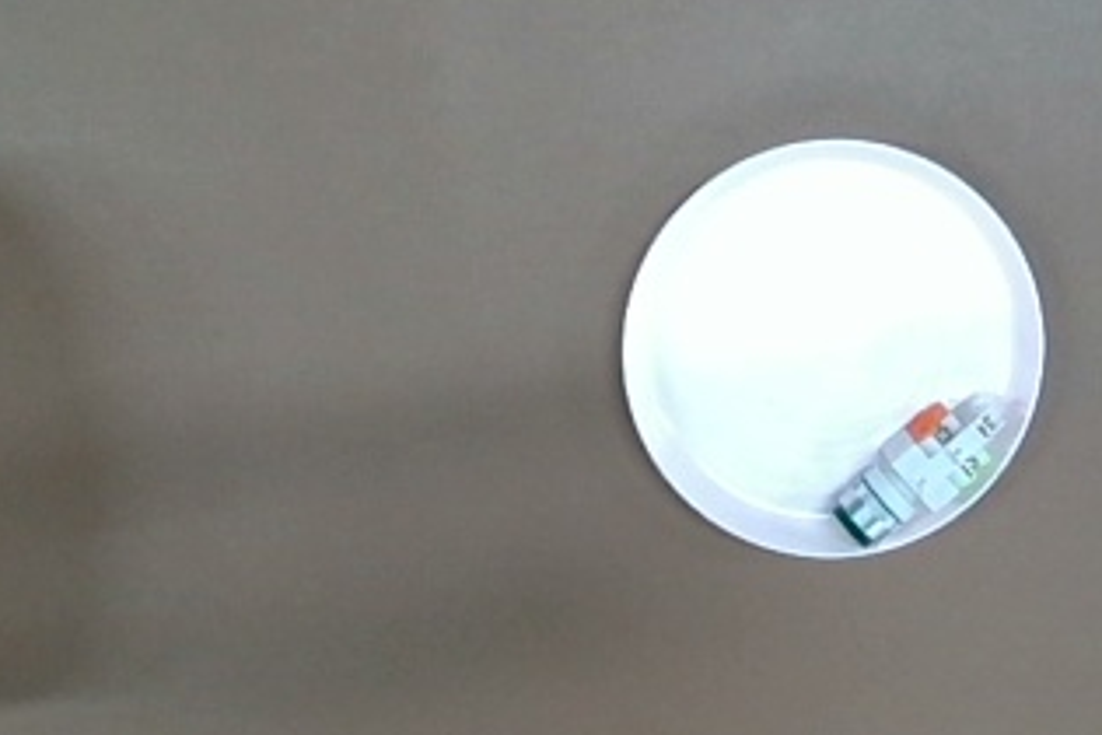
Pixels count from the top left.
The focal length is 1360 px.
The white plate at (x=834, y=292) appears at a camera distance of 60.1 centimeters.
The real-world width of the white plate at (x=834, y=292) is close to 18.6 centimeters.
